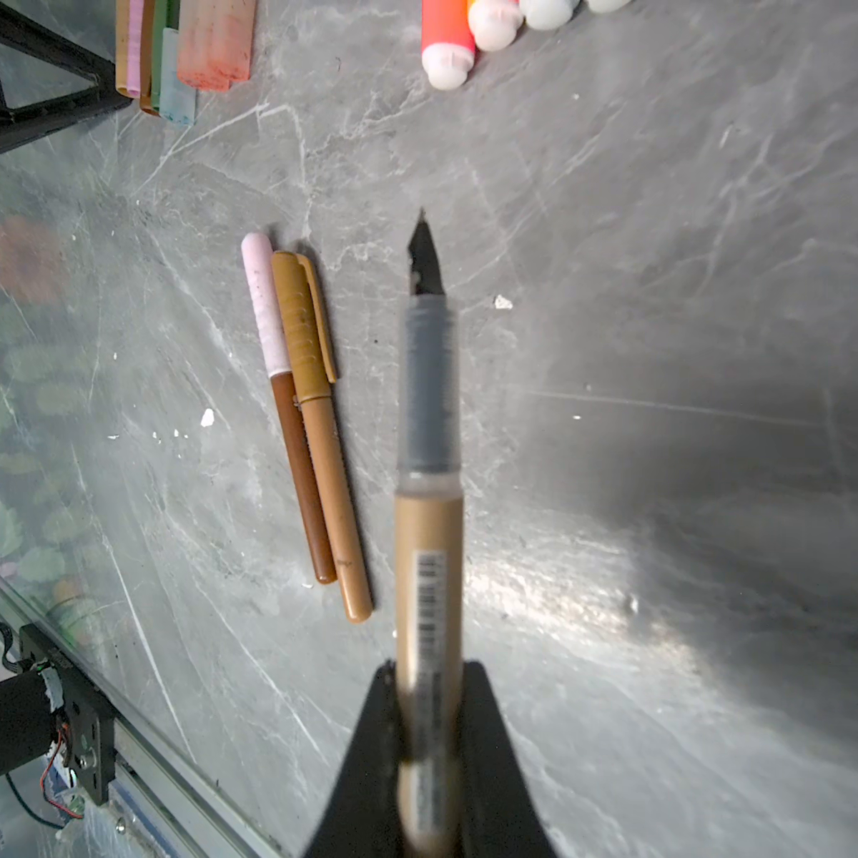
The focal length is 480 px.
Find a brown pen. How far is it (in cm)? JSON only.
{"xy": [257, 252], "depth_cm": 20.1}
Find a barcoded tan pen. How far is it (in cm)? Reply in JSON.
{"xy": [428, 791], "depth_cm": 6.4}
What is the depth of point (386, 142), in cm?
16.9
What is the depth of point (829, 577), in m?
0.102
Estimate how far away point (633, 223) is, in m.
0.121
